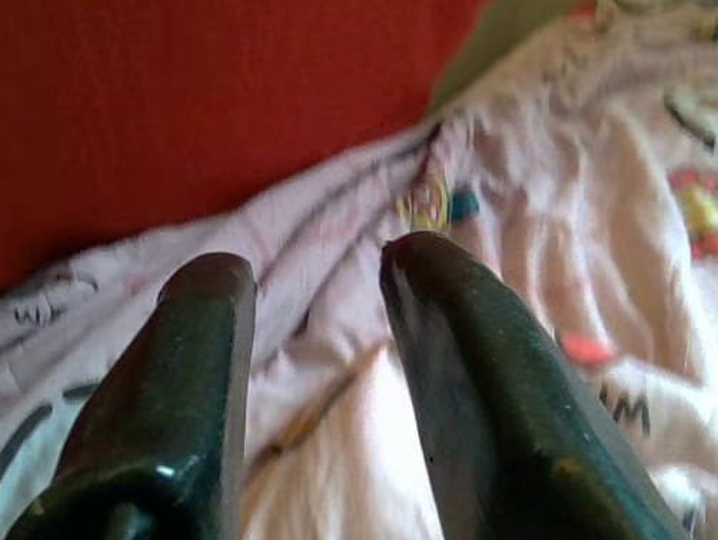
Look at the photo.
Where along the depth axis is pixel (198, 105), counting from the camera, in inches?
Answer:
14.9
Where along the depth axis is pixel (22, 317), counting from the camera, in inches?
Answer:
14.6
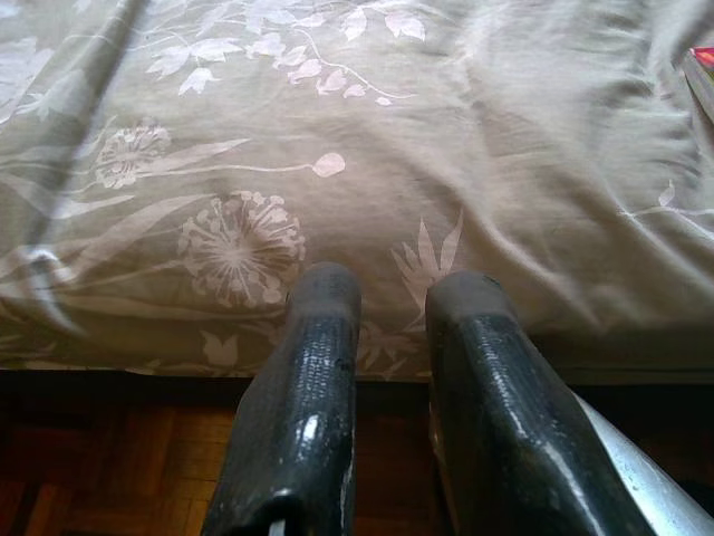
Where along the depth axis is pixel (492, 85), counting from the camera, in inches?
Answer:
12.9
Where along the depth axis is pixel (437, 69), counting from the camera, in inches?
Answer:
13.4
